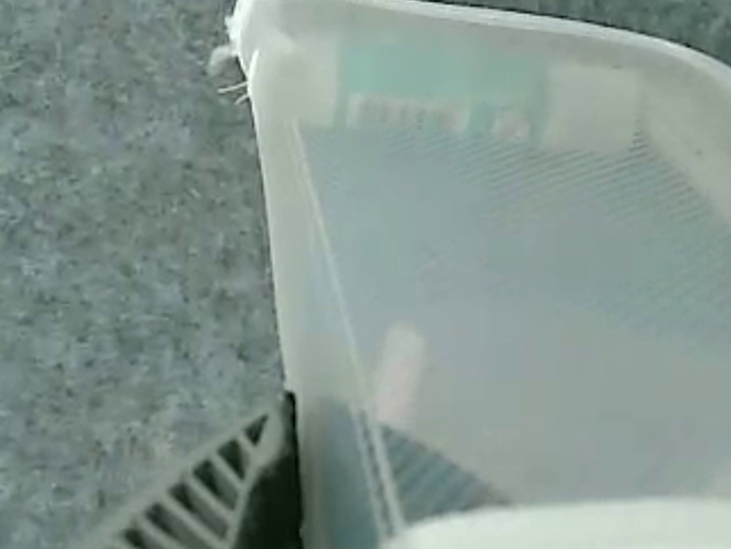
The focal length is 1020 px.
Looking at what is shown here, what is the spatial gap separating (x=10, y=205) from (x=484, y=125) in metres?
0.122

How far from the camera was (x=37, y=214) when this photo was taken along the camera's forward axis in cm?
26.3

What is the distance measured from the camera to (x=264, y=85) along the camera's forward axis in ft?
0.874

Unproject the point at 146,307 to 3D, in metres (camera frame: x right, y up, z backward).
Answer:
(-0.056, -0.009, -0.264)

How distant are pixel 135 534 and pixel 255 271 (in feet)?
0.528

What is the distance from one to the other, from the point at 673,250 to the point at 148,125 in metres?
0.140

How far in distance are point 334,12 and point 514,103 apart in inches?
2.06

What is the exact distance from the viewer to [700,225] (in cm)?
27.4

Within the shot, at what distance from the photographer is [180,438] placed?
0.263m

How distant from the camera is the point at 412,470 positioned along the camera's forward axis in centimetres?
11.8

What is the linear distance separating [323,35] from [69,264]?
0.087 meters

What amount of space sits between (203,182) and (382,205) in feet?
0.158

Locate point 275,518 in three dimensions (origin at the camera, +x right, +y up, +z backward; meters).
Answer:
(-0.011, -0.029, -0.122)

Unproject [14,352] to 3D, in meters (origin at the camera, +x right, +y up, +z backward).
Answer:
(-0.087, -0.020, -0.260)

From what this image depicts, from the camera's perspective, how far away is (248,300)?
0.267 m

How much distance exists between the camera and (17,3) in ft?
0.871

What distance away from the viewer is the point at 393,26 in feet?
0.882

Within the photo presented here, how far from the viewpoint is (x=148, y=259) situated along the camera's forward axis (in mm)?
265
